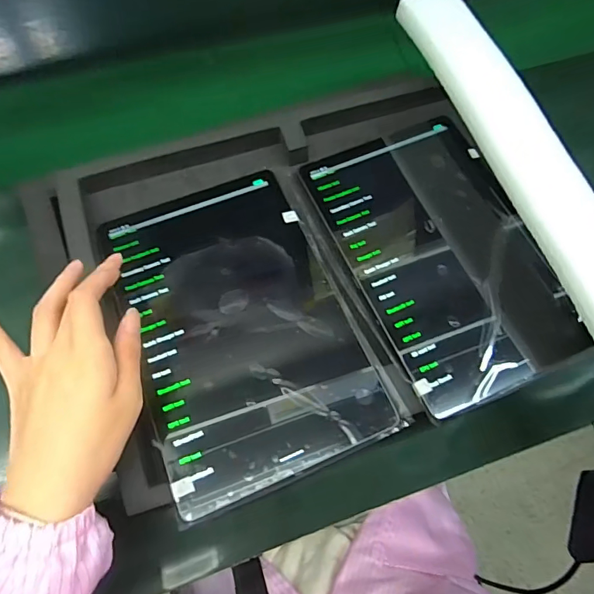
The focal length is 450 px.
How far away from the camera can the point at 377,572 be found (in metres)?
0.450

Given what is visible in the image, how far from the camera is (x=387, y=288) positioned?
1.248 ft

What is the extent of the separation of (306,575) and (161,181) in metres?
0.419

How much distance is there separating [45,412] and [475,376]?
297 millimetres

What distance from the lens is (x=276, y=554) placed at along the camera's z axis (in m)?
0.493

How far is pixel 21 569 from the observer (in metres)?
0.238

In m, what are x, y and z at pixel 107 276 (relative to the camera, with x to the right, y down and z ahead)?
(-0.128, -0.014, 0.306)

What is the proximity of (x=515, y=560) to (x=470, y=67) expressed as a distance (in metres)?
1.094

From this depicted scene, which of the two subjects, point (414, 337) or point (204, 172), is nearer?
point (414, 337)

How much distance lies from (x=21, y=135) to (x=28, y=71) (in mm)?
90

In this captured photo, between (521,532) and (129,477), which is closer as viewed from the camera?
(129,477)

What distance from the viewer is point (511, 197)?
1.161ft

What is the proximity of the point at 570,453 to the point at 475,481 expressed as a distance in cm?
25.8

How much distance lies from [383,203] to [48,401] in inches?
21.73

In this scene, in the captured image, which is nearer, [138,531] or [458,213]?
[138,531]

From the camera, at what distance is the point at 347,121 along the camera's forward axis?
1.398ft

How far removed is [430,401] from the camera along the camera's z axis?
13.45 inches

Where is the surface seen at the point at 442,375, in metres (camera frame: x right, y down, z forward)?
(0.114, 0.061, 0.352)

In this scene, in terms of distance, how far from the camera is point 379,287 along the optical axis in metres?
0.380

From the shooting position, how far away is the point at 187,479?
31.3cm

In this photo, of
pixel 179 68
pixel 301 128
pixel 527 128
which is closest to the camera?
pixel 527 128

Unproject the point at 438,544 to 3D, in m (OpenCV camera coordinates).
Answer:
(0.158, 0.276, 0.504)

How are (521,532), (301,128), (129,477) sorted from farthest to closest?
(521,532)
(301,128)
(129,477)
